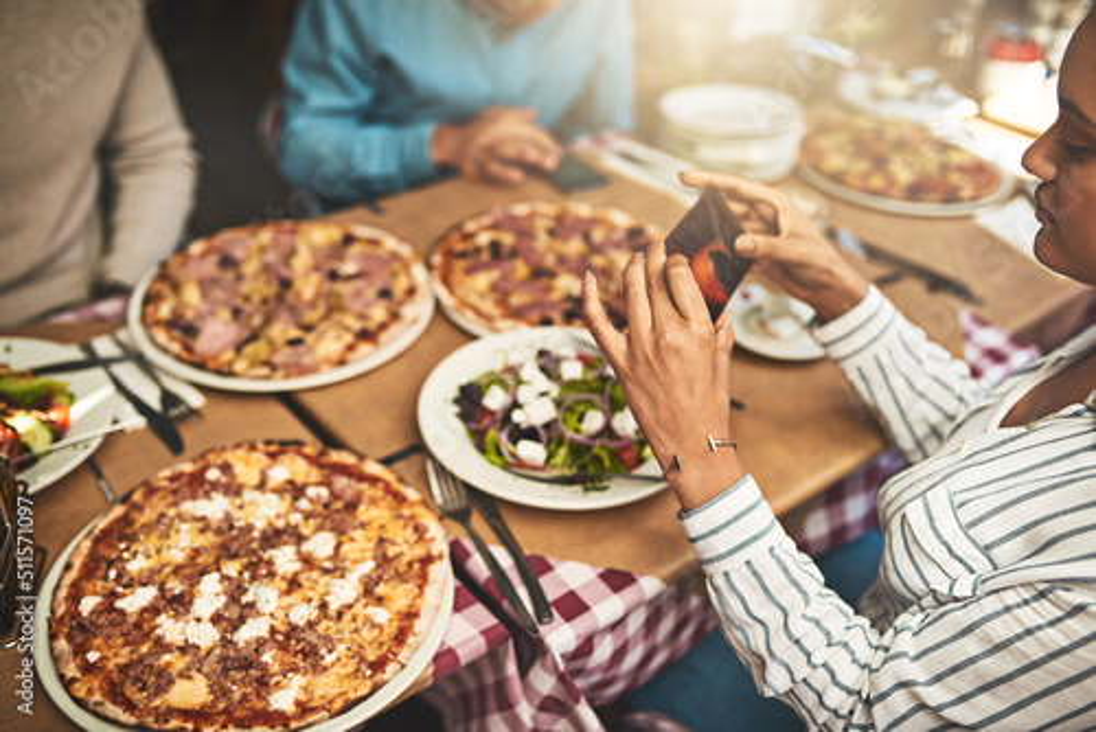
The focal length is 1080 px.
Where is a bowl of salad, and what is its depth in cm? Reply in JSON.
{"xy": [538, 421], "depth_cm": 96.6}
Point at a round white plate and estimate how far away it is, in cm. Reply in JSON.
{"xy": [277, 384], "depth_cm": 104.0}
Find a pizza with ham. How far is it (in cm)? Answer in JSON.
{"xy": [286, 299], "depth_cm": 117.1}
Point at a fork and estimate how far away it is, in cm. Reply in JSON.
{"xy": [463, 516], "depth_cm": 93.1}
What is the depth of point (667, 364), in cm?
82.6
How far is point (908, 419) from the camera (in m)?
1.046
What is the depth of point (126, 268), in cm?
137.8
